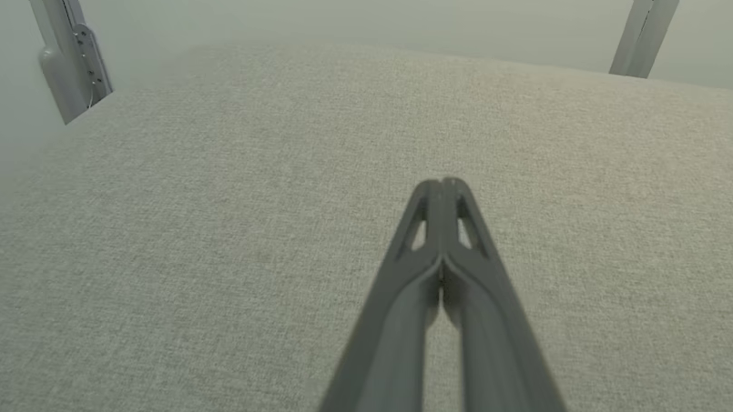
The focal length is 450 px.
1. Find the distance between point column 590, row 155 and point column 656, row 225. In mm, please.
75 mm
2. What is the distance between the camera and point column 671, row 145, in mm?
325 mm
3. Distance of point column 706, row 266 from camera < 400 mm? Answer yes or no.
Yes
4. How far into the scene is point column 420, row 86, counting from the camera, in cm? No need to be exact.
40 cm
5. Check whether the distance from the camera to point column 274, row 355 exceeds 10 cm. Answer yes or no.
Yes
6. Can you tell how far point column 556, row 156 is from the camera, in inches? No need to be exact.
12 in
